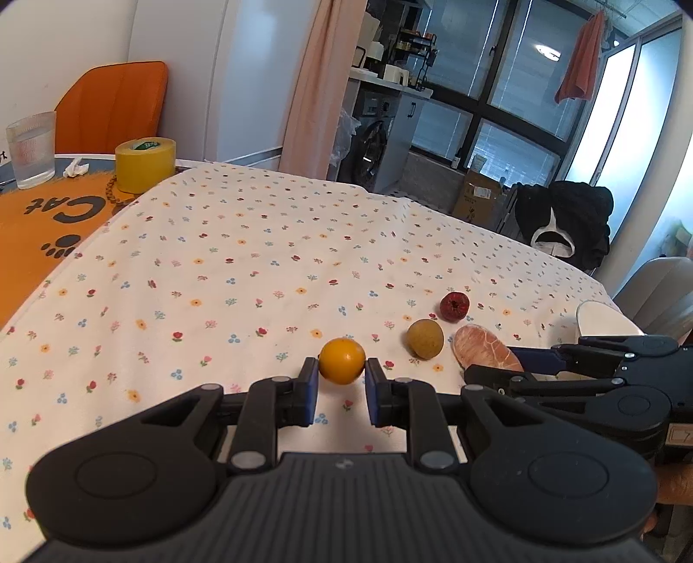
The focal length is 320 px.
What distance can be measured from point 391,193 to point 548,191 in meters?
1.643

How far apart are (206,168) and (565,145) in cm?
268.2

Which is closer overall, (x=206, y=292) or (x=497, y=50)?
(x=206, y=292)

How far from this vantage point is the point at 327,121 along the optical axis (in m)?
1.066

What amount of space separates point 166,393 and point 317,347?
97 millimetres

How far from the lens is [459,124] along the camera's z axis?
2.327 m

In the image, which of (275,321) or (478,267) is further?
(478,267)

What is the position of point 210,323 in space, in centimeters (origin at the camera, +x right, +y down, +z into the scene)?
(-8.5, 2.1, 19.4)

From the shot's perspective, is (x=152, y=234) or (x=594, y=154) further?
(x=594, y=154)

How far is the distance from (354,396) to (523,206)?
1.122 meters

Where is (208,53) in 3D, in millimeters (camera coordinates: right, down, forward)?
(-354, -621, 619)

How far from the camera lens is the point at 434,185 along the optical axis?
2566mm

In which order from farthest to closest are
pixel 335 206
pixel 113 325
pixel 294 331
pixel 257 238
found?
pixel 335 206 → pixel 257 238 → pixel 294 331 → pixel 113 325

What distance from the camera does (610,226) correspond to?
3.275ft

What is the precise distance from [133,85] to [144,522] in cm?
103.6

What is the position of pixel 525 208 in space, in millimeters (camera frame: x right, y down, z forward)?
(661, -299, 1015)

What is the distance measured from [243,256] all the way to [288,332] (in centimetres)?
9.1

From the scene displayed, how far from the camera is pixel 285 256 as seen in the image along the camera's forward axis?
0.268 meters

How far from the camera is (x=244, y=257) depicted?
258 millimetres

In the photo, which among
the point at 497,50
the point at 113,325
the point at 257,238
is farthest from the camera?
the point at 497,50

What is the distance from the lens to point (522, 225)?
1.037m

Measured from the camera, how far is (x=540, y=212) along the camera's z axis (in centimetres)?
99.0

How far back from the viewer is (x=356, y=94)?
51.14 inches
